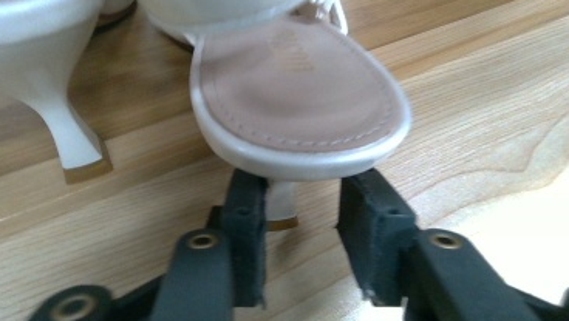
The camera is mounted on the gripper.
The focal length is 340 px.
Tell me which of the spot at column 444, row 293 and the spot at column 489, row 59 sits nearer to the lens.
spot at column 444, row 293

Give the 3D distance separating the spot at column 224, row 221 and the spot at column 489, row 59. (in meters)
0.203

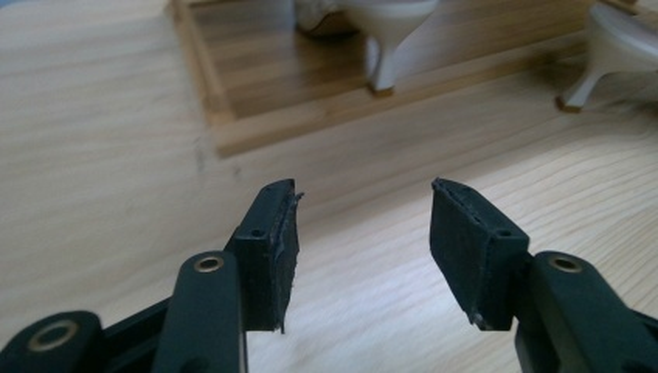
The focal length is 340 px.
Tell me which of the spot at column 193, row 275 and the spot at column 581, row 39 sits nearer to the lens.
spot at column 193, row 275

Give the 3D distance separating the spot at column 45, row 98 and the spot at column 393, row 193. (in meters)
0.260

